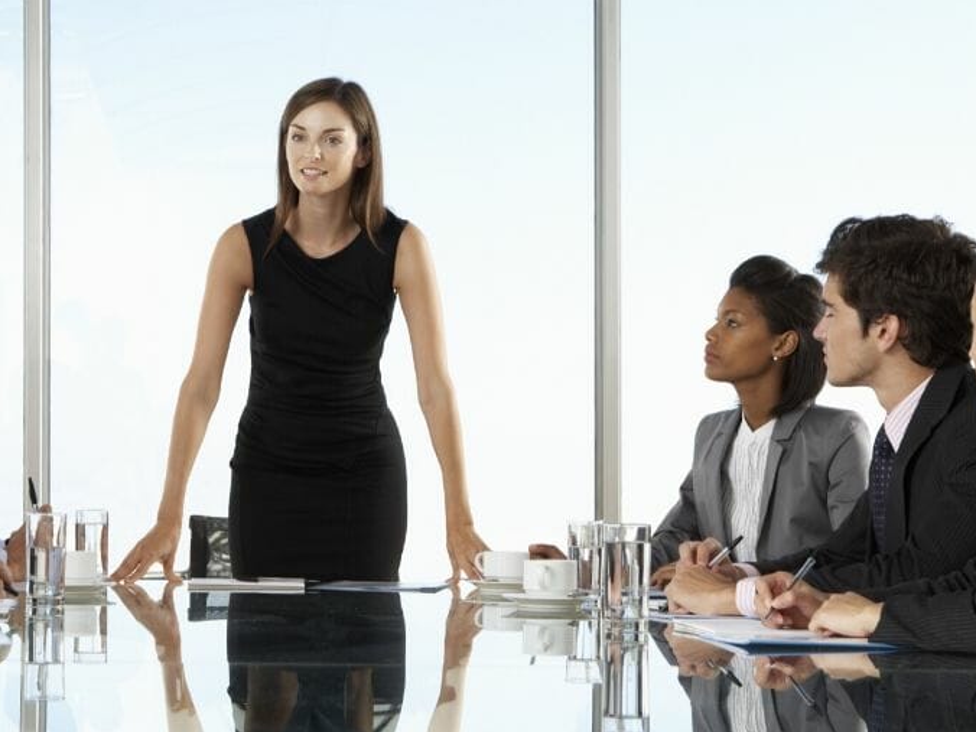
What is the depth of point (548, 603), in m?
2.467
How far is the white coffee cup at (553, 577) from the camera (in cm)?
250.0
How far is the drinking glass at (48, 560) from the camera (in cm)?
233.2
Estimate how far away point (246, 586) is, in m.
2.887
